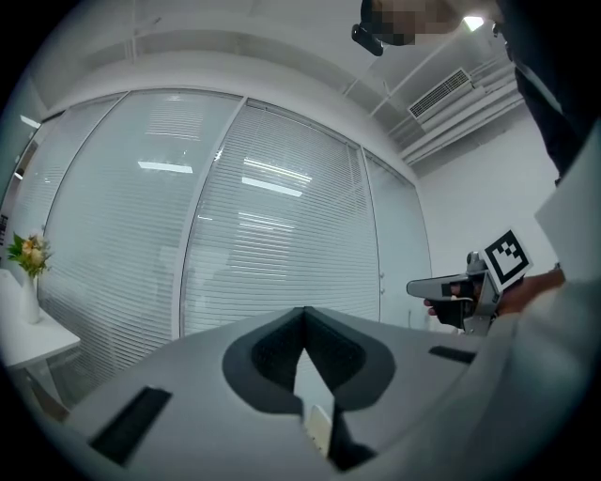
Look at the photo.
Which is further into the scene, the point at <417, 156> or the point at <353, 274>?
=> point at <417, 156>
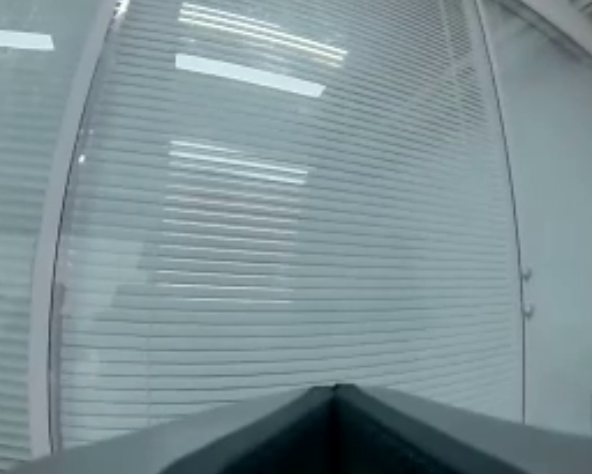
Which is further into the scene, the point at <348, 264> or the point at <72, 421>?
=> point at <348, 264>
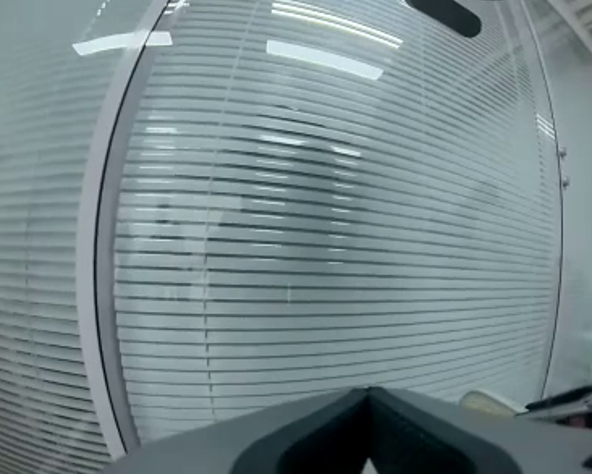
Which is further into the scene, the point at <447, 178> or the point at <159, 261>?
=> point at <447, 178>
